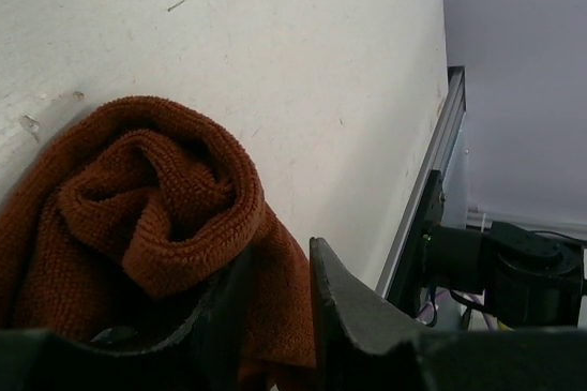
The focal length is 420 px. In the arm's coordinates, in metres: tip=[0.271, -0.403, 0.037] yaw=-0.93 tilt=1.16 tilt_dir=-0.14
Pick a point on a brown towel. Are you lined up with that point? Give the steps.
Brown towel: pixel (147, 186)
Going straight down, the gripper lands at: (279, 242)
Error right in the picture ≈ -0.050 m
Error up in the picture ≈ 0.026 m
Picture right, in the arm's axes = (cos(yaw), sin(yaw)) = (cos(-0.93), sin(-0.93)) = (0.598, -0.802)
Picture up, in the arm's axes = (-sin(yaw), cos(yaw)) = (0.802, 0.598)
Move = error right × picture right + error up × picture up = -0.050 × (0.598, -0.802) + 0.026 × (0.802, 0.598) = (-0.009, 0.056) m
New position = tip + move = (0.271, -0.403) + (-0.009, 0.056) = (0.262, -0.347) m
Distance to move = √((-0.009)² + 0.056²) = 0.057 m
Lined up (within 0.02 m)? 0.057 ≥ 0.02, so no
